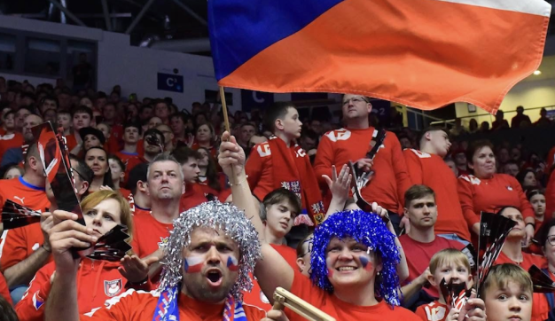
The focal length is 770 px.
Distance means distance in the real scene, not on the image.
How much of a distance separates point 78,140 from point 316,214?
9.32 ft

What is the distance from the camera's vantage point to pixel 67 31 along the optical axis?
15.8 meters

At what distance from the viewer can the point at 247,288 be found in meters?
3.24

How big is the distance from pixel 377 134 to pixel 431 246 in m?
1.28

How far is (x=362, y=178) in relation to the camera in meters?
5.74

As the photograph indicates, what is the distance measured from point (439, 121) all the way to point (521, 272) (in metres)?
14.8

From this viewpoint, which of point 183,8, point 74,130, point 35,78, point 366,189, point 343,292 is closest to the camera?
point 343,292

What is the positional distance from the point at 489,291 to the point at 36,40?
13291 mm

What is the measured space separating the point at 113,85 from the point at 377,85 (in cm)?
1278

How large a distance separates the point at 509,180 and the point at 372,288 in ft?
15.1

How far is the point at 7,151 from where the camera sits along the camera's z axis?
7.31 m

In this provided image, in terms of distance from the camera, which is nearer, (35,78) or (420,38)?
(420,38)

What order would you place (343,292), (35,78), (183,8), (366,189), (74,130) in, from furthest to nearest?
(183,8) > (35,78) > (74,130) > (366,189) > (343,292)

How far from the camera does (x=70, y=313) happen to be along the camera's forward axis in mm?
2577

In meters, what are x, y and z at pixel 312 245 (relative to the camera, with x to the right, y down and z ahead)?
(0.16, 0.38, 3.47)

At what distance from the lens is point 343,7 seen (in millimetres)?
3733

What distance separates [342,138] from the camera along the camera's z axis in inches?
253

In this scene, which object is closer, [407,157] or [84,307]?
[84,307]

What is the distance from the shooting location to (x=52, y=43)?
51.5ft

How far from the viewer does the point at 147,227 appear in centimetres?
488

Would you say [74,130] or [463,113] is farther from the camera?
[463,113]

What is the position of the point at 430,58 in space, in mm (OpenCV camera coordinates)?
(722, -483, 3671)

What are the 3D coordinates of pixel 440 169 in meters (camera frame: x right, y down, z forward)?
(1.40, 0.08, 6.67)
